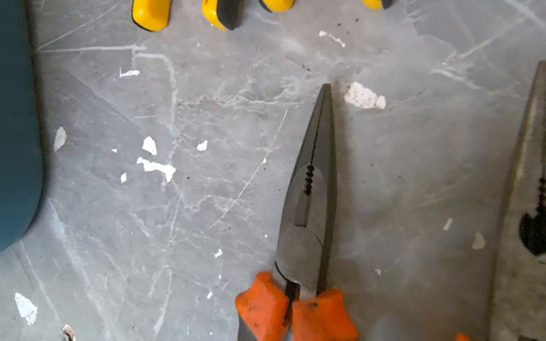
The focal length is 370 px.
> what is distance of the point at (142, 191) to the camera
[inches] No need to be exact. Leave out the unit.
7
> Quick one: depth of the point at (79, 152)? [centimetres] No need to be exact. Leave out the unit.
19
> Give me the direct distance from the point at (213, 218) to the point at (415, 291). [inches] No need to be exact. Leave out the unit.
3
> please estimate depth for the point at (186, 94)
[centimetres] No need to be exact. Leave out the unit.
17
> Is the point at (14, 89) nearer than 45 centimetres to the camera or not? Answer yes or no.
yes
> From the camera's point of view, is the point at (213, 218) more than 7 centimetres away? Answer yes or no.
yes
